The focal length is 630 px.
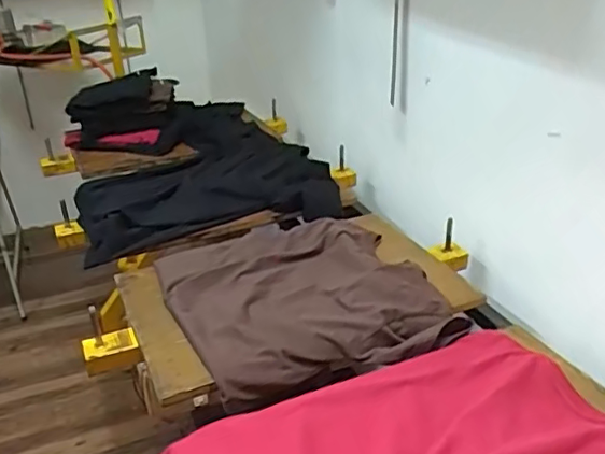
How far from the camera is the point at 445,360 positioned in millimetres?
985

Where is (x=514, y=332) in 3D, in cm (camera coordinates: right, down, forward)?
(35.6, 17.8, 105.6)

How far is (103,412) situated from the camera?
212.4cm

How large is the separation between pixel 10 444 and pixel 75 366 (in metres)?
0.365

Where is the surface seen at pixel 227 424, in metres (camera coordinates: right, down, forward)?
(-0.105, 0.278, 0.883)

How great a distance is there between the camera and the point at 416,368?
97.1 centimetres

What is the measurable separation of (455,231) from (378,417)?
61.5 centimetres

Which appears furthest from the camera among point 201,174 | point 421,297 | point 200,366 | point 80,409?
point 80,409

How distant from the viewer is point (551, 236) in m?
1.259

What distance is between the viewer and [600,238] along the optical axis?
1.136 meters

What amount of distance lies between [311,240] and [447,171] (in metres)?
0.344

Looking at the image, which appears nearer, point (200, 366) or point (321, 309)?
point (200, 366)

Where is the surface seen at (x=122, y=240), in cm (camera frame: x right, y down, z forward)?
(-42.0, 3.1, 146.2)

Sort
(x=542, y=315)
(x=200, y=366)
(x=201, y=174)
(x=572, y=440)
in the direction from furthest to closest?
(x=201, y=174) → (x=542, y=315) → (x=200, y=366) → (x=572, y=440)

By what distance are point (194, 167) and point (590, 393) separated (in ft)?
3.978

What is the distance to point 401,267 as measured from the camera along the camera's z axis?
3.972ft

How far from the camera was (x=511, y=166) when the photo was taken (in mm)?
1278

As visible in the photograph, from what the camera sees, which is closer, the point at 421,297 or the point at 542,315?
the point at 421,297

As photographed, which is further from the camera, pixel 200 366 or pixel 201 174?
pixel 201 174

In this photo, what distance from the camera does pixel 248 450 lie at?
2.690 ft

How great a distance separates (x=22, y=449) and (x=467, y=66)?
1.734 m

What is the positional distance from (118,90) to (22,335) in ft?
3.643

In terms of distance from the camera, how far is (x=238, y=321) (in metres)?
1.069
